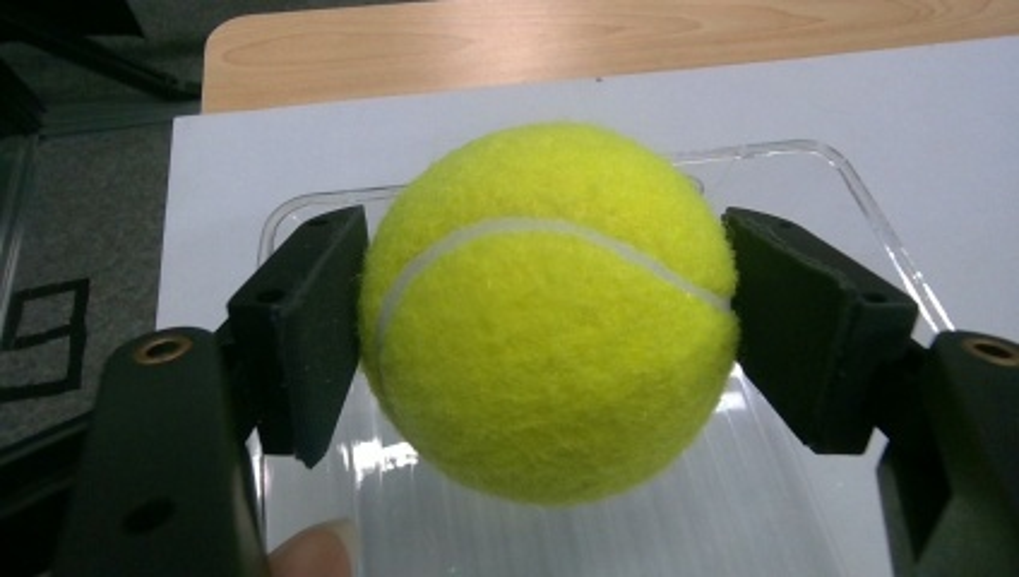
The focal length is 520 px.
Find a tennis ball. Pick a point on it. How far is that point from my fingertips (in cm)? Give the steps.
Where the fingertips would meet: pixel (532, 266), depth ≈ 10.8 cm
Tennis ball: pixel (549, 330), depth ≈ 8.0 cm
Ahead = object depth - fingertip depth = 8.0 - 10.8 = -2.8 cm
Right of the fingertips ≈ 0.1 cm
Down from the fingertips ≈ 1.1 cm
Distance = √(ahead² + right² + down²) = √((-2.8)² + 0.1² + 1.1²) = 3.0 cm
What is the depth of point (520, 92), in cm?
26.2
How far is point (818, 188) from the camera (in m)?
0.16
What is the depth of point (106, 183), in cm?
105.9
